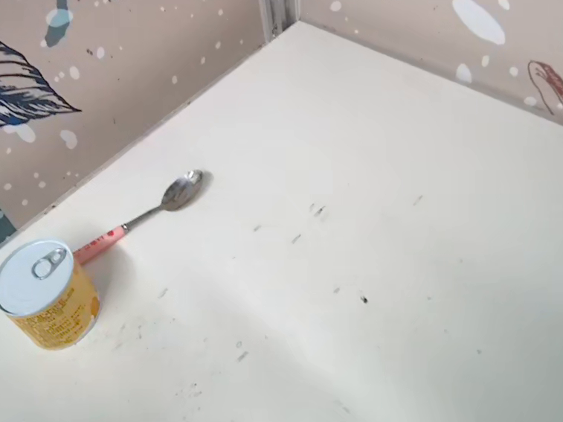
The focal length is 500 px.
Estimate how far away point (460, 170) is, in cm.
47.2
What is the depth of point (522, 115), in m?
0.493
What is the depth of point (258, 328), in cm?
42.3
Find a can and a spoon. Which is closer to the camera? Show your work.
Can: at (43, 289), depth ≈ 42.3 cm
Spoon: at (181, 190), depth ≈ 52.7 cm
Depths: 42.3 < 52.7
Answer: can
